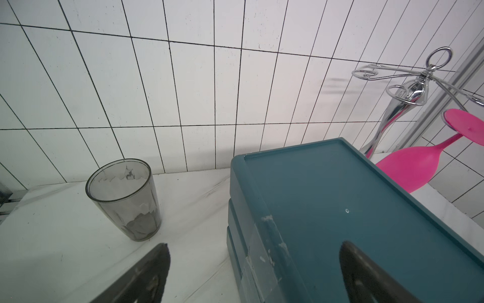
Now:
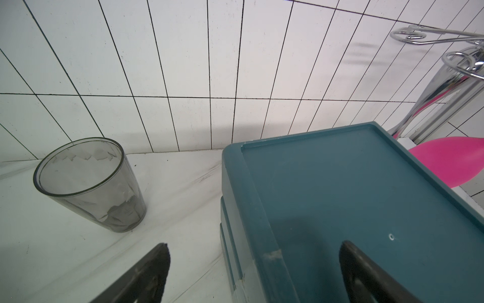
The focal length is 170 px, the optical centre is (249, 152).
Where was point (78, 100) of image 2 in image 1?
[109, 131]
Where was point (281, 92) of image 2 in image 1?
[273, 118]
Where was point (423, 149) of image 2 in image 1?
[390, 158]
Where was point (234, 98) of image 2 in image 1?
[234, 125]
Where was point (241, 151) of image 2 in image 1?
[244, 159]
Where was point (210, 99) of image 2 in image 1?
[215, 126]
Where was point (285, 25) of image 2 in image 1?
[273, 69]
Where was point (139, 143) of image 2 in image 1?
[154, 165]
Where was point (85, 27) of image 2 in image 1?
[124, 78]
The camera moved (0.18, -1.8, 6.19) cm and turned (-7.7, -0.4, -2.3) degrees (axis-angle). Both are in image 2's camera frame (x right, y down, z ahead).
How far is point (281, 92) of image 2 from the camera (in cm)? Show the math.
In image 1: (273, 118)
Lens distortion: small
Corrected for the turn = (273, 118) rotated by (7.7, 0.4, 2.3) degrees = (277, 94)
Shift in x = 277 − 281 = -4 px, too small to triangulate
Depth by eye ≈ 36.9 cm
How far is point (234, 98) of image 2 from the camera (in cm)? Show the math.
In image 1: (234, 125)
Lens distortion: small
Corrected for the turn = (234, 125) rotated by (7.7, 0.4, 2.3) degrees = (236, 100)
Shift in x = 236 − 234 = 2 px, too small to triangulate
Depth by eye ≈ 35.4 cm
